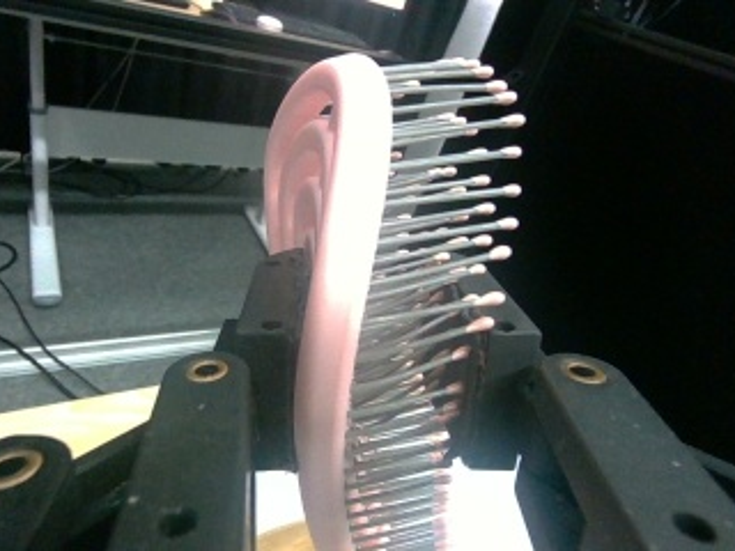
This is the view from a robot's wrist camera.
<question>which of the pink hairbrush near (338, 288) and pixel (180, 216) does the camera see from farther away</question>
<answer>pixel (180, 216)</answer>
<question>I need to know: is pixel (148, 136) over 1 metre from the camera?</question>
<answer>yes</answer>
<question>is pixel (134, 272) further away than 1.9 metres from cam</question>
<answer>no</answer>
<question>So how far is the pink hairbrush near (338, 288) from pixel (180, 216)?</question>
<answer>1.84 metres</answer>
<question>Which is the closer of the two, pixel (65, 65) or pixel (230, 150)?</question>
<answer>pixel (65, 65)</answer>
